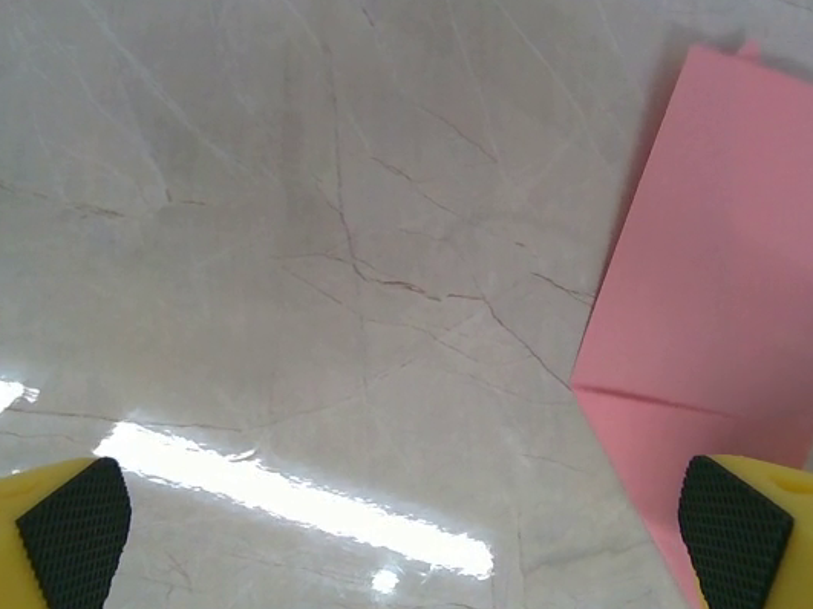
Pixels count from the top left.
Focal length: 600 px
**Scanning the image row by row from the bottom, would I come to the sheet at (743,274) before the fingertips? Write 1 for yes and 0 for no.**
0.

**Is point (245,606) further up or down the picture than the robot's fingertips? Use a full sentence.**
In the picture, point (245,606) appears further down.

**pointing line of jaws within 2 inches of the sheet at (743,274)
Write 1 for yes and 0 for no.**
0

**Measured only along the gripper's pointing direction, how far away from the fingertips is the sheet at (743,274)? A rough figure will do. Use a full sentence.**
Measured along the approach axis, the fingertips are short of the sheet at (743,274) by 4 inches.

